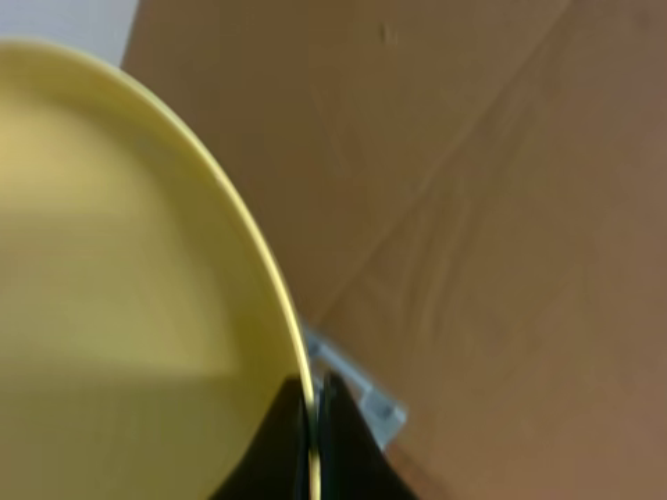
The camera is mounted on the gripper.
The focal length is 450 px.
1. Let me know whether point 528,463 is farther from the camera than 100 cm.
no
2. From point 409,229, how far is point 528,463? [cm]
28.4 cm
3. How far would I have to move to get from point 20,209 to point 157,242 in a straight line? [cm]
5.3 cm
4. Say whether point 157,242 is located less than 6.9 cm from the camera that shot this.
no
